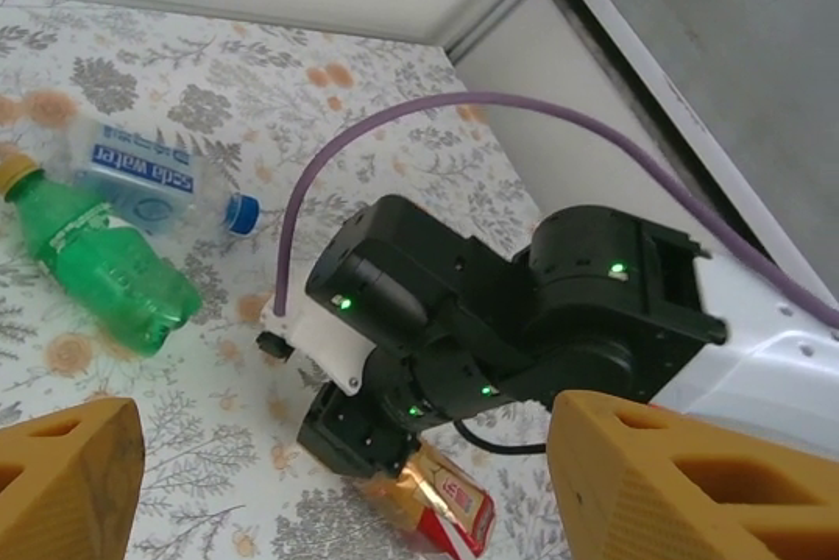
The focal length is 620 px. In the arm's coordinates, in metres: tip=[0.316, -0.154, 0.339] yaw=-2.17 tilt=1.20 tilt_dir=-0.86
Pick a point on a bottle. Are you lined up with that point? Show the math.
Bottle: pixel (457, 509)
Where the gripper would land if lowered straight down: below the picture
Error right in the picture ≈ 0.275 m
Error up in the picture ≈ 0.068 m
Picture right, in the arm's axes = (cos(yaw), sin(yaw)) = (cos(-2.17), sin(-2.17)) = (-0.564, -0.826)
Picture up, in the arm's axes = (-sin(yaw), cos(yaw)) = (0.826, -0.564)
Move = error right × picture right + error up × picture up = 0.275 × (-0.564, -0.826) + 0.068 × (0.826, -0.564) = (-0.099, -0.266) m
New position = tip + move = (0.316, -0.154) + (-0.099, -0.266) = (0.217, -0.420) m
Distance to move = √((-0.099)² + (-0.266)²) = 0.284 m
Lined up (within 0.02 m)? 0.284 ≥ 0.02, so no
